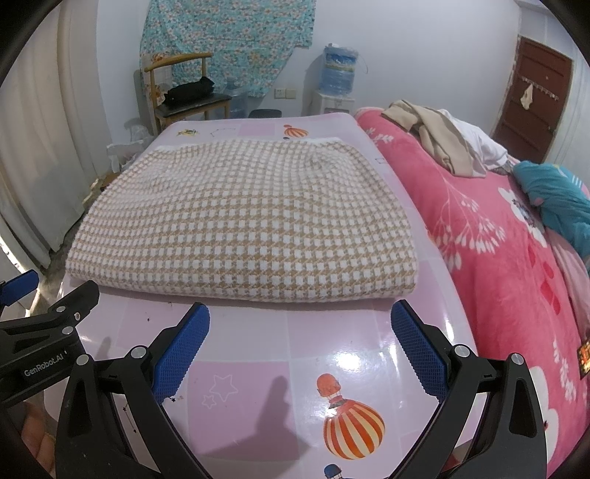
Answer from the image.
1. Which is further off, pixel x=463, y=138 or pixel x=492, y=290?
Pixel x=463, y=138.
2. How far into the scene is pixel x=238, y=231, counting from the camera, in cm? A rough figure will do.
~22 cm.
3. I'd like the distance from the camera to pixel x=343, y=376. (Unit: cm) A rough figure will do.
~18 cm.
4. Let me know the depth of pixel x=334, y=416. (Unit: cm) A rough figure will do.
~15 cm.
